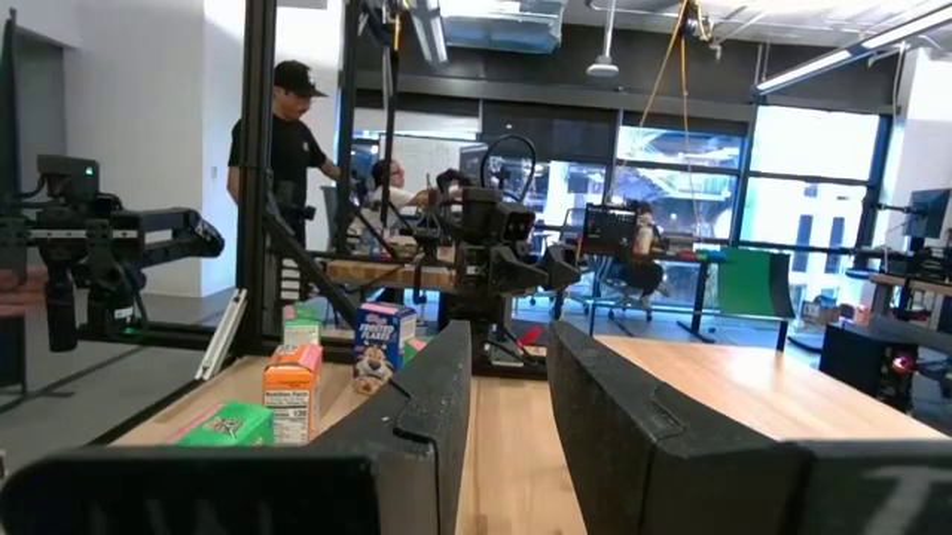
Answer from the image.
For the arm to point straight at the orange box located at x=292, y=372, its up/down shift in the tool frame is 17.5 centimetres down.
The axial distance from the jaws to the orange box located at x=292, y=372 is 25.9 centimetres.
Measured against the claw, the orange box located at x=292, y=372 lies left.
